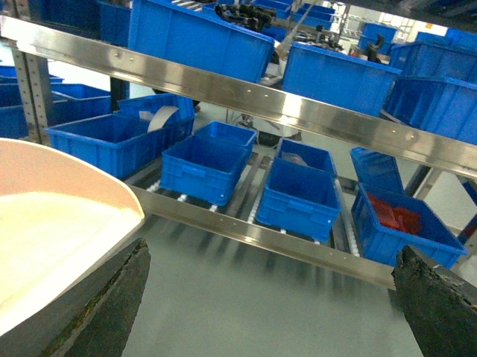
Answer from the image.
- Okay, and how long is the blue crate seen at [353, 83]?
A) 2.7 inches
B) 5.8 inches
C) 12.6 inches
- C) 12.6 inches
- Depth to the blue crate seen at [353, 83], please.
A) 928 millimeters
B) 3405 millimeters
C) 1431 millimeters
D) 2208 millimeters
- A) 928 millimeters
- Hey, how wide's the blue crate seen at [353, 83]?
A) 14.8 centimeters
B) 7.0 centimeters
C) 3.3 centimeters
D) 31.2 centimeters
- A) 14.8 centimeters
